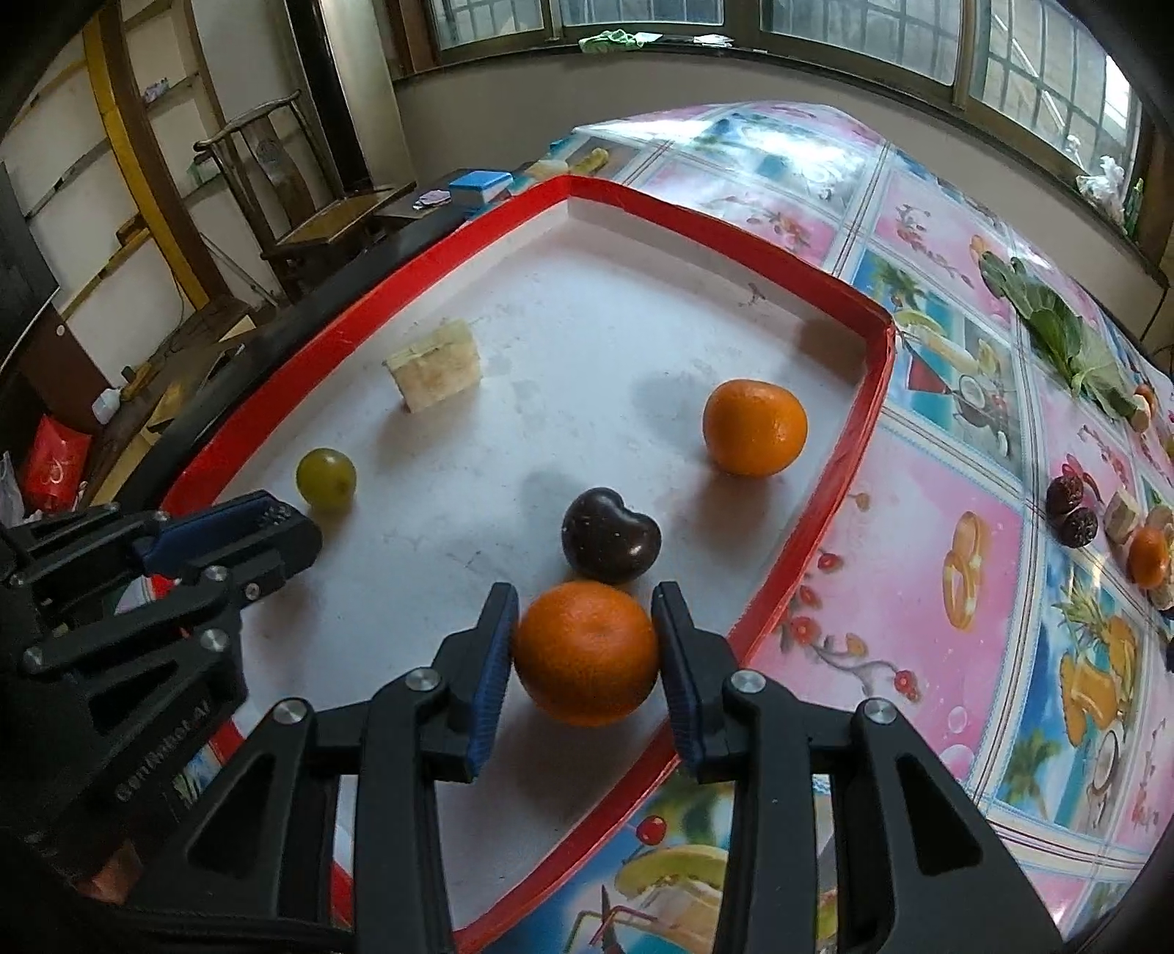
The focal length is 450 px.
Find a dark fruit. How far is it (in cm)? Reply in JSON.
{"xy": [609, 541], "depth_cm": 12.0}
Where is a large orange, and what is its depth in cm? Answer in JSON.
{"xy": [585, 641], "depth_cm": 9.0}
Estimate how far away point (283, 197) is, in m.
1.031
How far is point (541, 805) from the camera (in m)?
0.101
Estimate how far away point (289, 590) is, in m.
0.137
